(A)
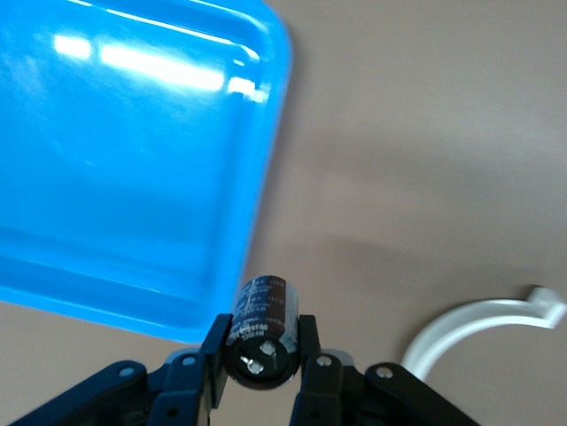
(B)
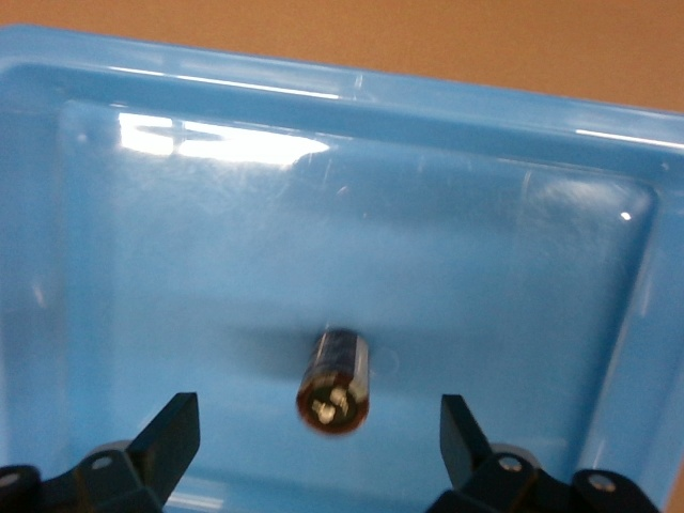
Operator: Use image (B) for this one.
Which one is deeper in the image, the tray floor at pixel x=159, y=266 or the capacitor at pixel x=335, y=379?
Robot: The tray floor
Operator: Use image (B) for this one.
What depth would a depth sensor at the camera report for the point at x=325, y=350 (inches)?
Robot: 7.4 inches
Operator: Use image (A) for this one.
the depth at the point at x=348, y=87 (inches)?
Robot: 9.9 inches
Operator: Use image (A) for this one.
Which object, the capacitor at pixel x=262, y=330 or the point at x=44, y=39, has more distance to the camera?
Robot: The point at x=44, y=39
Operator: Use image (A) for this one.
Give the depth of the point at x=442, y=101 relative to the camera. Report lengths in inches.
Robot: 10.0 inches
